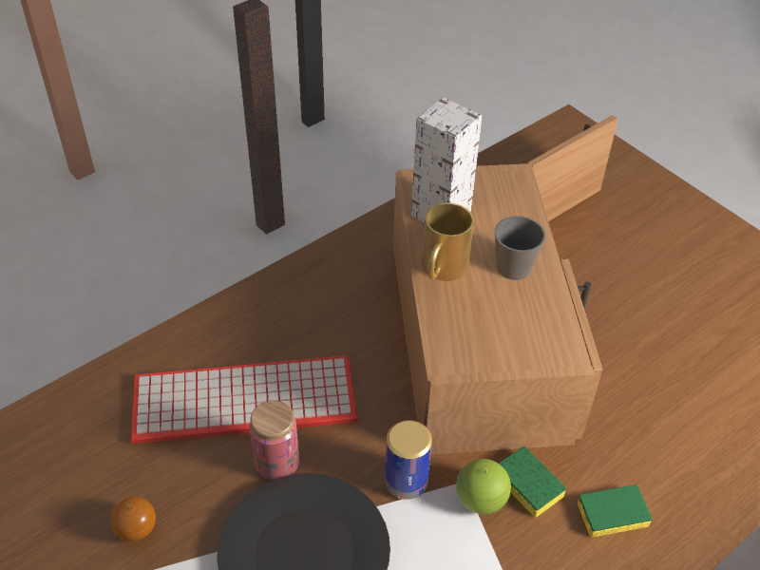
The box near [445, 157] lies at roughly one hundred forty-nine centimetres from the camera.
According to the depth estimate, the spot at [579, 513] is one hundred forty-six centimetres from the camera.
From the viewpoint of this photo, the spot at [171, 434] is one hundred fifty-three centimetres away.
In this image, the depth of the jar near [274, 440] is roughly one hundred forty-one centimetres.
